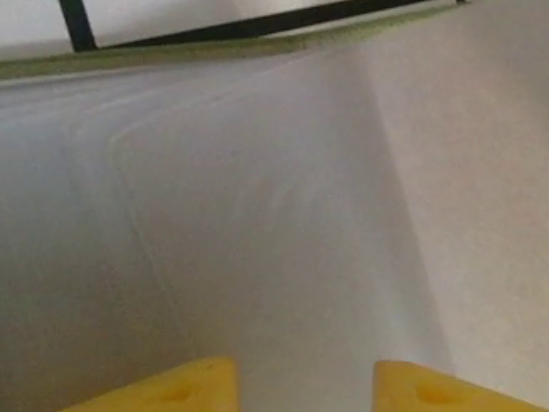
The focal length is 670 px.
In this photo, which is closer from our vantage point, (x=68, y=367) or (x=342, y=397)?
(x=68, y=367)

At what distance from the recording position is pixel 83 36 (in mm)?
105

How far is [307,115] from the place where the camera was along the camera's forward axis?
130 mm

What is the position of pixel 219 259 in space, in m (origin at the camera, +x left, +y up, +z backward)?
(0.009, -0.009, -0.116)

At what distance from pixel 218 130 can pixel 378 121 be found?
1.54 inches

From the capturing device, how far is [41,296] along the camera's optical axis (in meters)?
0.099

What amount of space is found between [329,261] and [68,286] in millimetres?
50

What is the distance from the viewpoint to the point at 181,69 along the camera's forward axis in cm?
11.4

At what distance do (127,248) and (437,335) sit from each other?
73 millimetres

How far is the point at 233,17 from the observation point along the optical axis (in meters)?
0.122

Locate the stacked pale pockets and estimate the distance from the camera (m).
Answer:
[27, 231], 0.098 m

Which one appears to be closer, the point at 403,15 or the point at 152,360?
the point at 152,360

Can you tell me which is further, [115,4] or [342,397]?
[342,397]

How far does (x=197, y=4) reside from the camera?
11.8cm

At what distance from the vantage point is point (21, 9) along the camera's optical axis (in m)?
0.100

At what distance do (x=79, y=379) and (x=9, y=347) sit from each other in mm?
12

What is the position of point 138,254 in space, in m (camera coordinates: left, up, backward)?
(0.022, -0.008, -0.108)

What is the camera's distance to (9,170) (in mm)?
97
